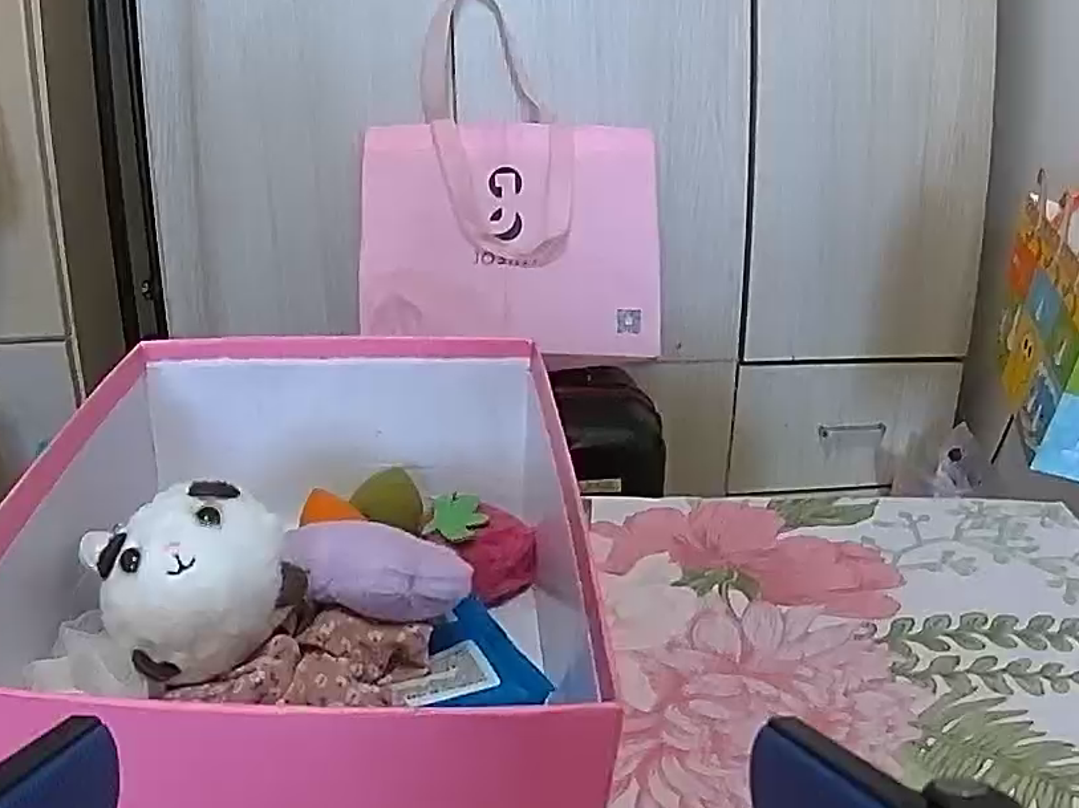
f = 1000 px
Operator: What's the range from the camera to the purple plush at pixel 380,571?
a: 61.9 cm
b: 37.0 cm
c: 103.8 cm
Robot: b
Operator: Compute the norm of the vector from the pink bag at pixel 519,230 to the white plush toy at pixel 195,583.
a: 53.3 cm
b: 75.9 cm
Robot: b
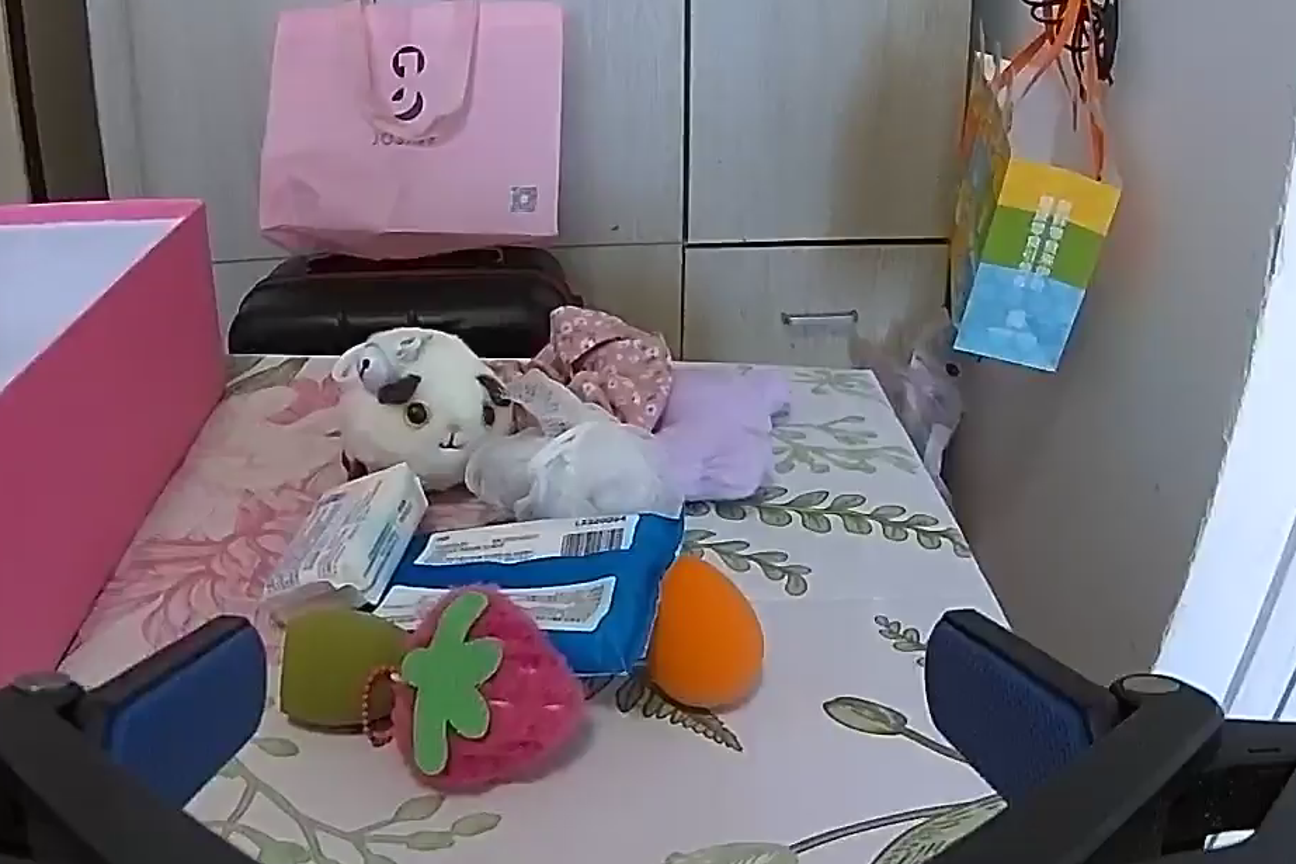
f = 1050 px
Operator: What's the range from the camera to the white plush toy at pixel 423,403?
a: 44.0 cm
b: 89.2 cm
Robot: a
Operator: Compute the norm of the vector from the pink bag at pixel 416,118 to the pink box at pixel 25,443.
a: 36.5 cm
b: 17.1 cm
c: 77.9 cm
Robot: c
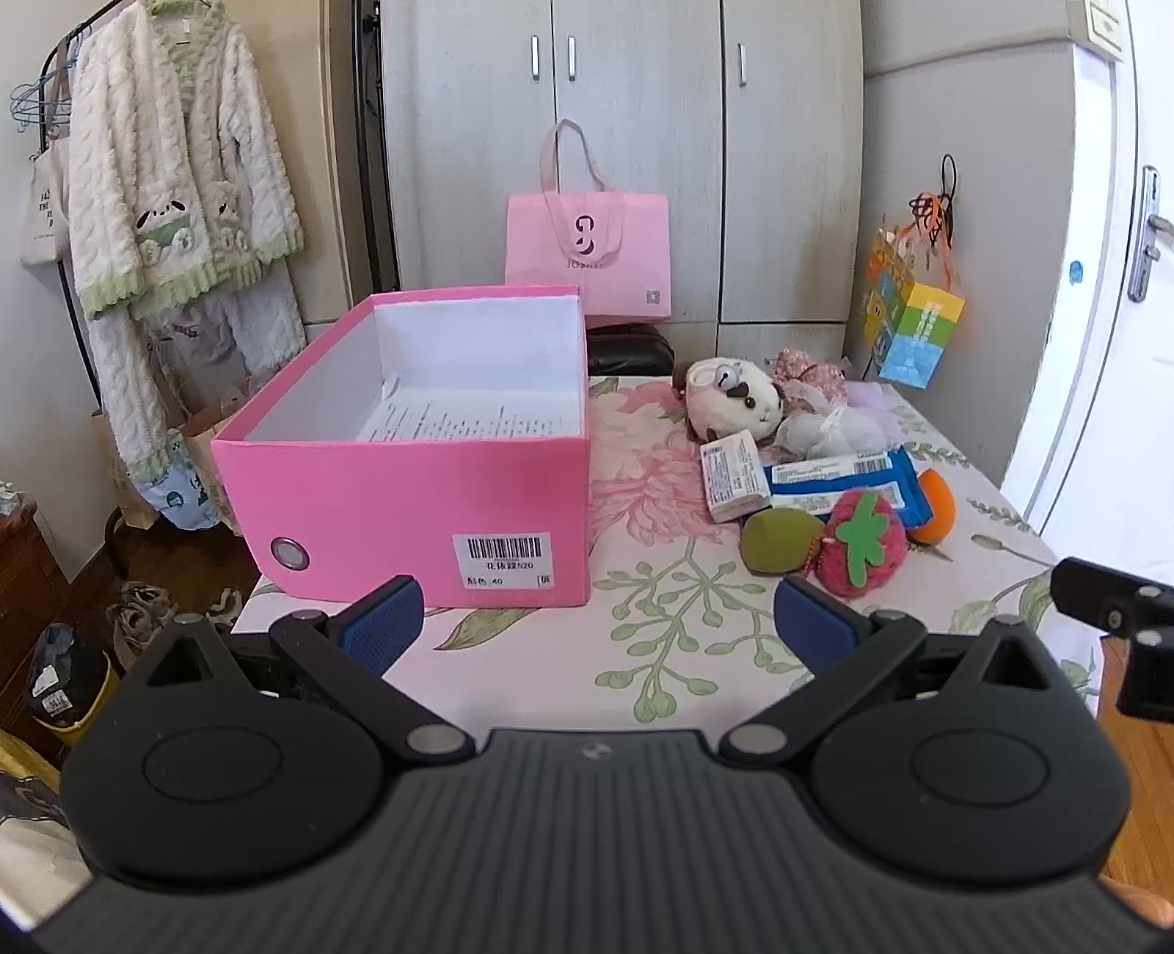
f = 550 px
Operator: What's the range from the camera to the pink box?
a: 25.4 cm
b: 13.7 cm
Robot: a
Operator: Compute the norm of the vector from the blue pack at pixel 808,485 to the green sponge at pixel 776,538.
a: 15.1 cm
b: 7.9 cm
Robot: b
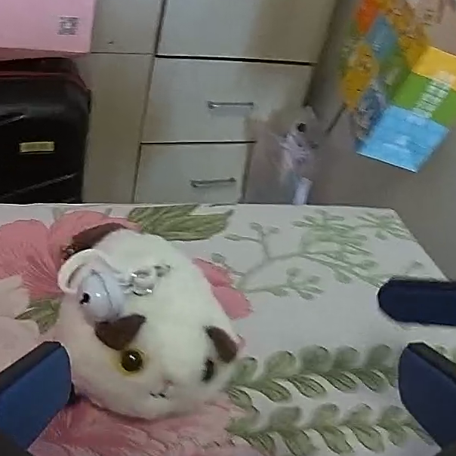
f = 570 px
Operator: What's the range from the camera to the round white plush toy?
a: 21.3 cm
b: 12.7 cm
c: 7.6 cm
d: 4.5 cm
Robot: a
